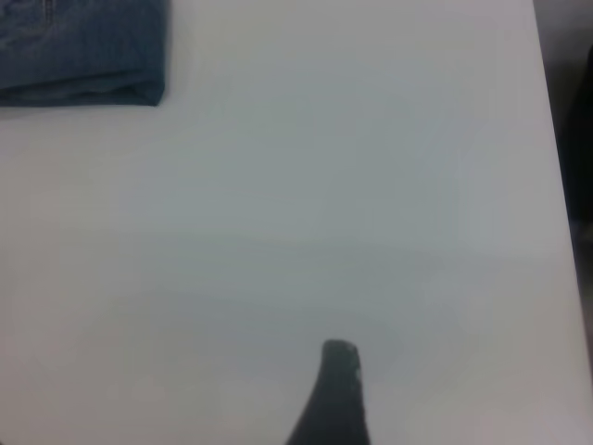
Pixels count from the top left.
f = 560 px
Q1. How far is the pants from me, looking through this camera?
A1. 54.8cm.

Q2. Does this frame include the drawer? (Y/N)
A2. N.

